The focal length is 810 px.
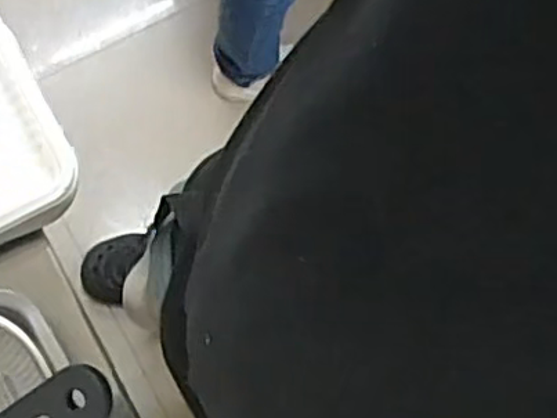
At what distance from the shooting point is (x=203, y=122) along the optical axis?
1.58 meters

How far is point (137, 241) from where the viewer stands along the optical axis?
53.86 inches

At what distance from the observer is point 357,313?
34.5 cm

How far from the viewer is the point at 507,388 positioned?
32.5cm

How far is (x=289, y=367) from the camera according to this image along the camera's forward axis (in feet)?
1.12

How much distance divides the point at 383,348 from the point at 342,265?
3.8 centimetres

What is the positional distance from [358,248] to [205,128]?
125.9 centimetres

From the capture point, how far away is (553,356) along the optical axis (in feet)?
1.07

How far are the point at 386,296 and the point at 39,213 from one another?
36.0 cm

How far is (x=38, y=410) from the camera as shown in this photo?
0.42 metres

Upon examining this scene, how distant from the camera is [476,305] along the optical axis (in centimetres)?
33.8

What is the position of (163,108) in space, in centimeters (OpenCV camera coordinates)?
(-22.3, -19.3, 155.2)

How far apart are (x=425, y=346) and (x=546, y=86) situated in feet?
0.35

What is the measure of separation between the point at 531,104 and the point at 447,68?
0.03 m

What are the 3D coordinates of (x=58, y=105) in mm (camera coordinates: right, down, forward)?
(-413, -195, 1485)

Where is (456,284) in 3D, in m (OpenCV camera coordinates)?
(0.069, 0.031, 0.340)

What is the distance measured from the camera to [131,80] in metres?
1.53
